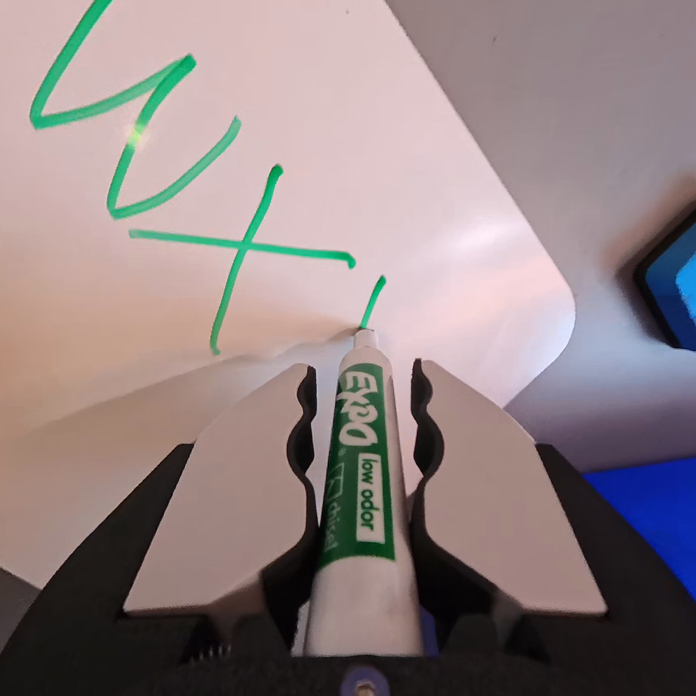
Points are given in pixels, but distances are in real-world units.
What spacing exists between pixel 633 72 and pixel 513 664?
0.202 m

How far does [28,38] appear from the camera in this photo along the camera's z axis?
13.2 centimetres

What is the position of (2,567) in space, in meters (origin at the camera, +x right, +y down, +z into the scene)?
(-0.127, 0.082, 0.153)

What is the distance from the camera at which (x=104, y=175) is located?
0.140 meters

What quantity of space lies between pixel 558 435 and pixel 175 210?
18.0cm

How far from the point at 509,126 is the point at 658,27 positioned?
0.216 ft

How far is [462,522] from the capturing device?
0.071 meters

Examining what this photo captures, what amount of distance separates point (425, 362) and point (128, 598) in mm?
93

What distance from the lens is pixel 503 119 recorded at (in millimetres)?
160

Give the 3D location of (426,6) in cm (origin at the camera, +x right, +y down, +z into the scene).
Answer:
(2.6, -10.8, 15.0)

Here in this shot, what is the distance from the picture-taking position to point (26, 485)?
150mm

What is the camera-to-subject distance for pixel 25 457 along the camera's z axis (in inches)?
5.86

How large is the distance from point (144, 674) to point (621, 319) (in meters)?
0.204

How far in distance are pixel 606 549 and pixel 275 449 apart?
65 millimetres

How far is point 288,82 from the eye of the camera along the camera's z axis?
14.6 centimetres

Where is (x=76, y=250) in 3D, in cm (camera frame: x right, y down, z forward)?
(-8.5, -2.9, 14.2)

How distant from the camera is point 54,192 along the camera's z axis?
13.9 cm

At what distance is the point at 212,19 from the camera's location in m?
0.140
